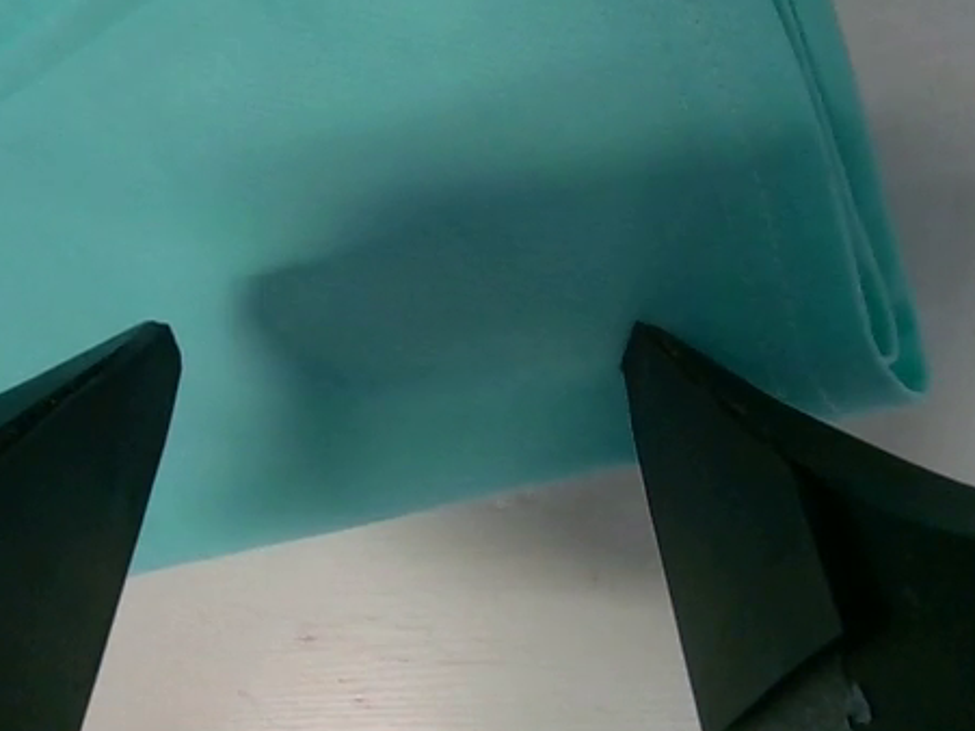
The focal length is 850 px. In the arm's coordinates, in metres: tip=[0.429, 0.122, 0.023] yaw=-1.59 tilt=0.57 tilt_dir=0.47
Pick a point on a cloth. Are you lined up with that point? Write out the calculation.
Cloth: at (396, 57)
Spot straight below the gripper: (418, 323)
Error right in the image ~ -0.003 m
Error up in the image ~ 0.049 m
Image right, in the arm's axes = (cos(yaw), sin(yaw)) = (cos(-1.59), sin(-1.59)) = (-0.019, -1.000)
Image up, in the arm's axes = (-sin(yaw), cos(yaw)) = (1.000, -0.019)
Move = error right * image right + error up * image up = -0.003 * (-0.019, -1.000) + 0.049 * (1.000, -0.019) = (0.049, 0.002) m
New position = tip + move = (0.429, 0.122) + (0.049, 0.002) = (0.478, 0.124) m
Length of the move = sqrt(0.049**2 + 0.002**2) = 0.049 m
Lined up (within 0.02 m)? 0.049 >= 0.02, so no
